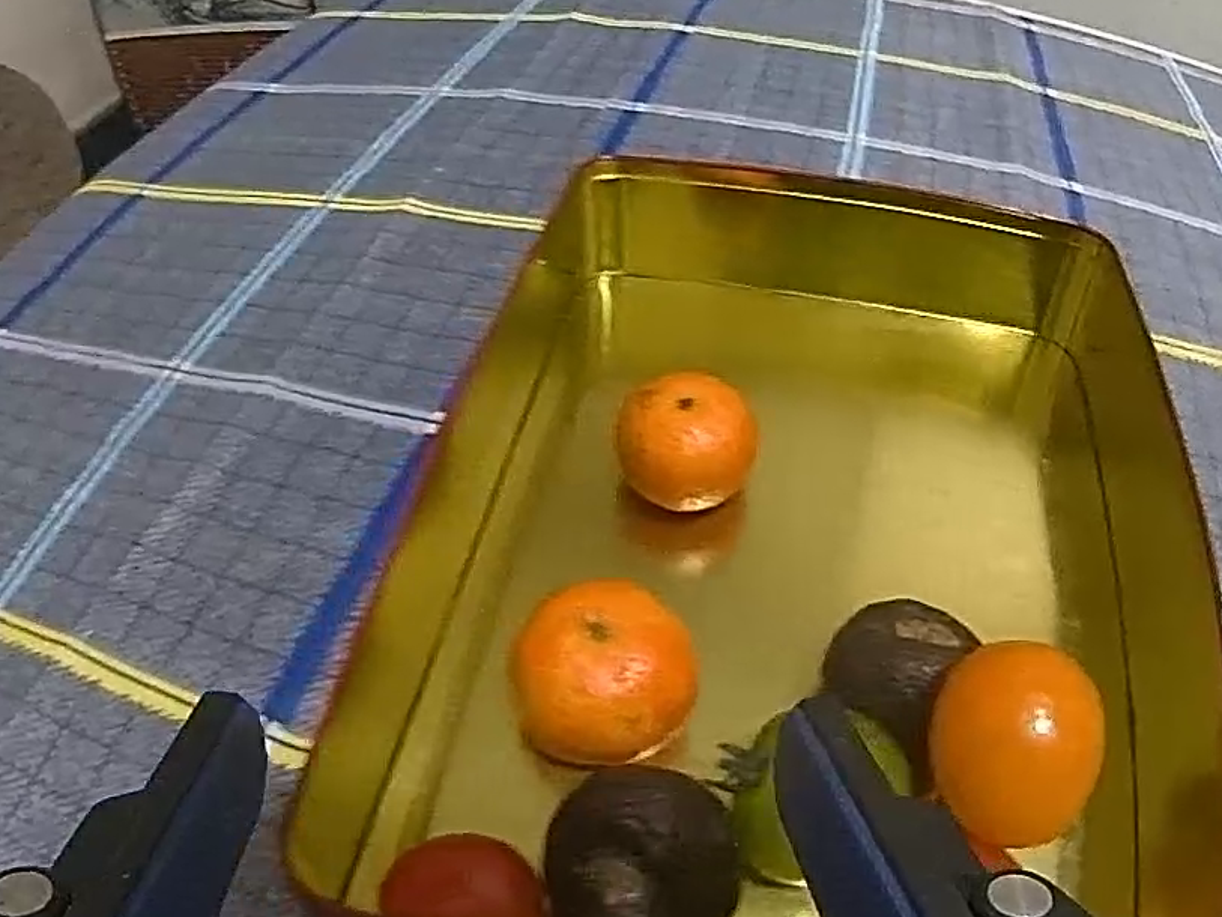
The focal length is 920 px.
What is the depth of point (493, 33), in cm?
49.0
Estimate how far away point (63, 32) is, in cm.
145.7
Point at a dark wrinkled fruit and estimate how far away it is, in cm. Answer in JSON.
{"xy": [641, 848], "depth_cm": 15.9}
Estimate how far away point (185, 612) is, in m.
0.238
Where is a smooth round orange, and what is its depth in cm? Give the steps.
Pixel: (598, 657)
Opposite edges: (513, 681), (696, 663)
Apparent size = √((696 - 513)² + (681 - 663)²) = 184 px
True size ≈ 3.8 cm
Distance = focal length · true size / apparent size = 920 · 3.8 / 184 = 19.0 cm
